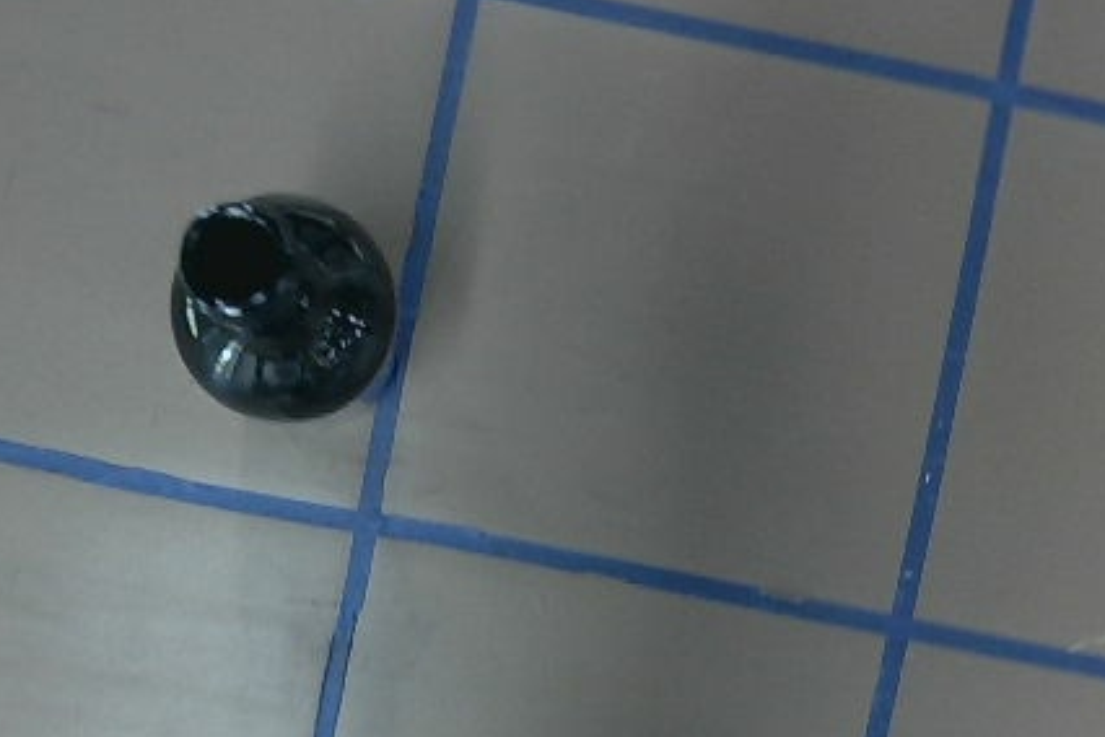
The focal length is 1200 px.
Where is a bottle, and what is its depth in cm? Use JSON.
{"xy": [307, 341], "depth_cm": 36.5}
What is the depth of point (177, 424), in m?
0.524
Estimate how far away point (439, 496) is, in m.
0.527
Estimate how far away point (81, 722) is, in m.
0.525
